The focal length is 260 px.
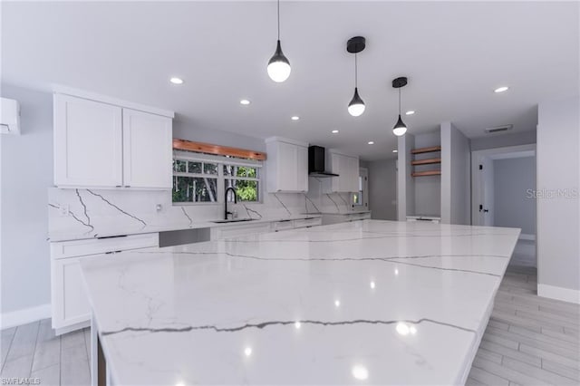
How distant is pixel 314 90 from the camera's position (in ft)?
8.53

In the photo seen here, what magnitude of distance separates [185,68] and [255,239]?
1553 millimetres

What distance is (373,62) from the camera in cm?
207

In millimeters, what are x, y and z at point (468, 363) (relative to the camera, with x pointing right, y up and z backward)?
(351, -335, -507)

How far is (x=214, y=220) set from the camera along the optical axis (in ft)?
12.6

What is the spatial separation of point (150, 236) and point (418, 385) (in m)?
2.93

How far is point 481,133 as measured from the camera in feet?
14.4

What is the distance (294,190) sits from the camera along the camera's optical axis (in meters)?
4.80

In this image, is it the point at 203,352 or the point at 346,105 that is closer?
the point at 203,352

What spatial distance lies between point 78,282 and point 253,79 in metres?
2.41

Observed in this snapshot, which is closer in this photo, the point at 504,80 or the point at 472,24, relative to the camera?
the point at 472,24

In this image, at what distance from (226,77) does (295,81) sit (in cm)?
63

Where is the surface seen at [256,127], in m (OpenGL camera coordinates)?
(-0.52, 1.00, -3.93)

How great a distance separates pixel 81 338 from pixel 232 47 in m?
2.73

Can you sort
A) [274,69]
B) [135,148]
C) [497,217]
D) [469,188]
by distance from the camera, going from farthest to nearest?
[497,217], [469,188], [135,148], [274,69]

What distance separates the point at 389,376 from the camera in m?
0.41

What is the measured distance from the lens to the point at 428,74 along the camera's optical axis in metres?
2.29

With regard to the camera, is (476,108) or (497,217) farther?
(497,217)

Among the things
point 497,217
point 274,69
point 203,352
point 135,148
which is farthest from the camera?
point 497,217

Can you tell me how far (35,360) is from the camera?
1.94m

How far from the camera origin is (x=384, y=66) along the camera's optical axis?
83.8 inches

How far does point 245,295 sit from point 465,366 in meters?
0.53

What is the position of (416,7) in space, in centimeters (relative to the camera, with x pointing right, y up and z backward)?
(73, 107, -149)
